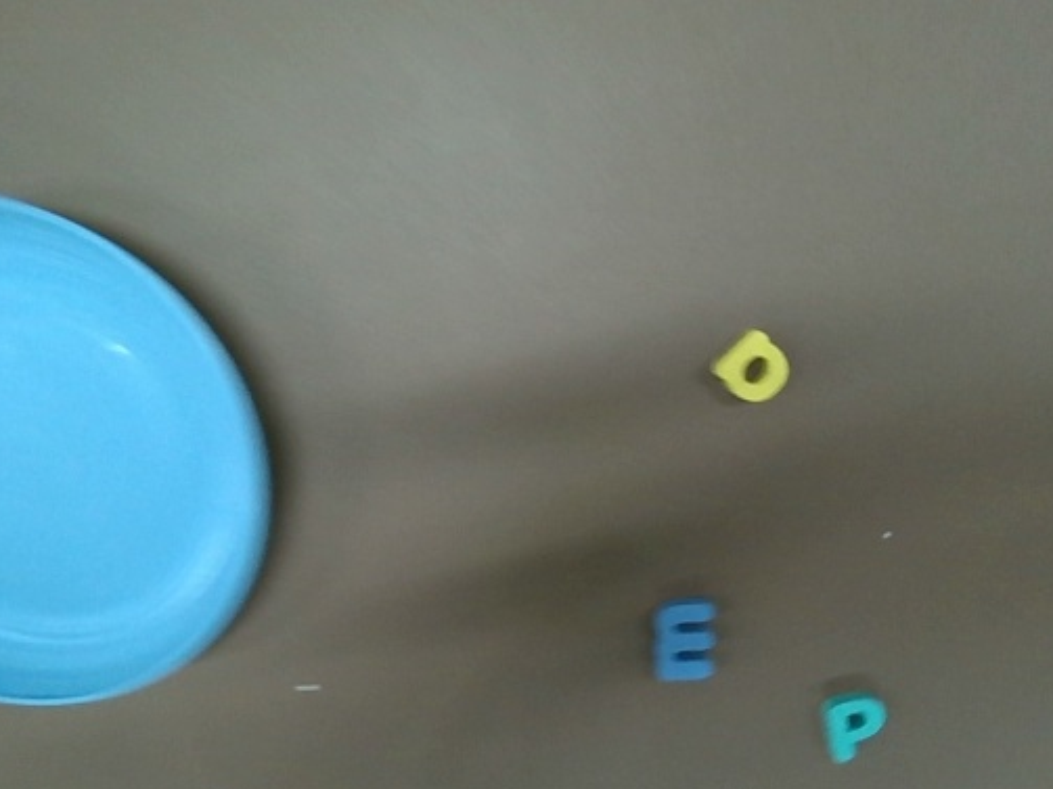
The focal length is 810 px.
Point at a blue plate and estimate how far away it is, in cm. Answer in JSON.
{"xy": [55, 448], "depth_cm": 32.1}
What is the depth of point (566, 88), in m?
0.299
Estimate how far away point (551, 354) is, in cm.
32.6
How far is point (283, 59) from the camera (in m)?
0.292
